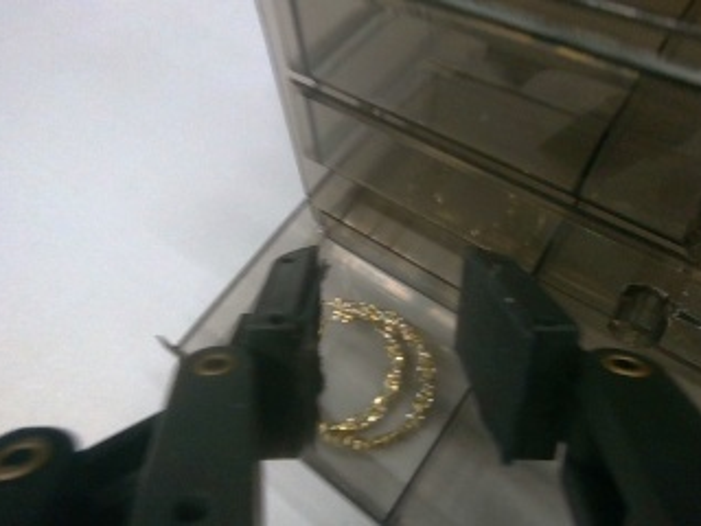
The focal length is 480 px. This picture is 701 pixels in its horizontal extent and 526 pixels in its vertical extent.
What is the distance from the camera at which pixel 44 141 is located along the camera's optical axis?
0.751ft

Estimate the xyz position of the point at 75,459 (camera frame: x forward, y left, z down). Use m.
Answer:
(0.060, 0.035, 0.025)

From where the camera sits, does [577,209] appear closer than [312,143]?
Yes

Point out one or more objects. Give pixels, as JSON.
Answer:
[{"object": "gold chain bracelet", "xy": [395, 371]}]

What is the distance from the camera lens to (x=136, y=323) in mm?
174

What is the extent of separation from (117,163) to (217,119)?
0.050m

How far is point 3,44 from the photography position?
27.6cm

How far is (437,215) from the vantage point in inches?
5.22

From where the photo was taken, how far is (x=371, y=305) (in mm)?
166

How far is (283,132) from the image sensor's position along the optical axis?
21.5 cm

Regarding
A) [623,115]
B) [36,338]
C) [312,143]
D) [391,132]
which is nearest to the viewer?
[623,115]

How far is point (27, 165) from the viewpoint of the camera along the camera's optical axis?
22.1 centimetres

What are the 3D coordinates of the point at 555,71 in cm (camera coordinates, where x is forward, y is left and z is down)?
(8.0, -3.4, -3.2)

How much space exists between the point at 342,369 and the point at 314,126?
77mm

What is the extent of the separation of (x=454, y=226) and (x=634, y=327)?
0.049m

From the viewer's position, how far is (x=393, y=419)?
14.7 cm

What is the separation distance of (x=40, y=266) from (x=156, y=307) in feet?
0.190

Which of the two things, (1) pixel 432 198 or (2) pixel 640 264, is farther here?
(1) pixel 432 198
